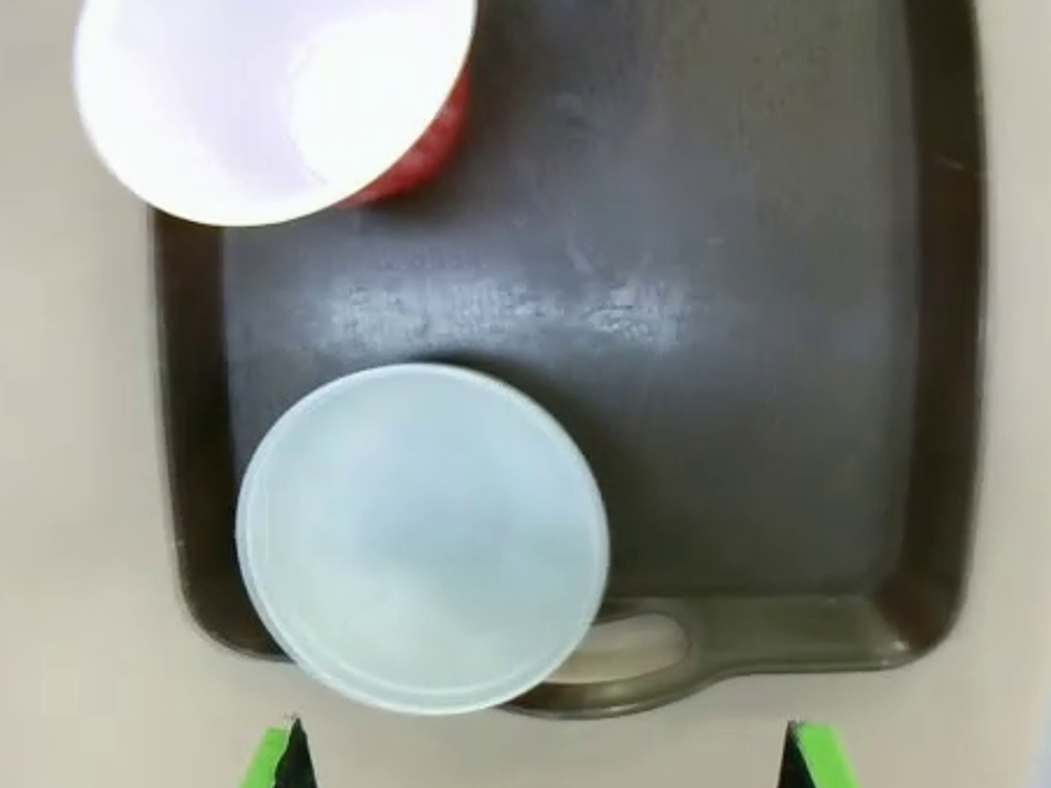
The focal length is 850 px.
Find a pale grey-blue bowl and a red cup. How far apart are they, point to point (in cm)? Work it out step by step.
Pale grey-blue bowl: at (420, 537), depth: about 28.2 cm
Red cup: at (278, 64), depth: about 17.5 cm
Difference across the image: about 11.7 cm
Depth difference = 28.2 - 17.5 = 10.7 cm
Distance = sqrt(difference across the image^2 + depth difference^2) = sqrt(11.7^2 + 10.7^2) = 15.9 cm
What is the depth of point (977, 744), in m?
0.322
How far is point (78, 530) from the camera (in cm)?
31.8
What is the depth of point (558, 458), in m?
0.260
